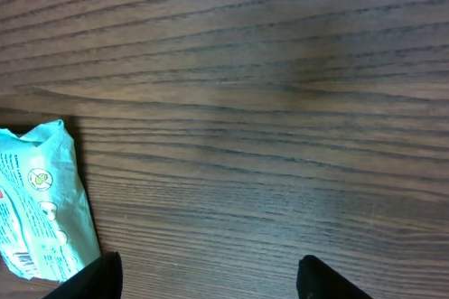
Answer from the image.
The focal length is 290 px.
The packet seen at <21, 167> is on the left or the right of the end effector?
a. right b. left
b. left
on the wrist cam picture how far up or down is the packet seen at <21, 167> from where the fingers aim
up: 0.4 cm
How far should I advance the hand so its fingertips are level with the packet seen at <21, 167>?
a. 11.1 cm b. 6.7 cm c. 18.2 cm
b. 6.7 cm
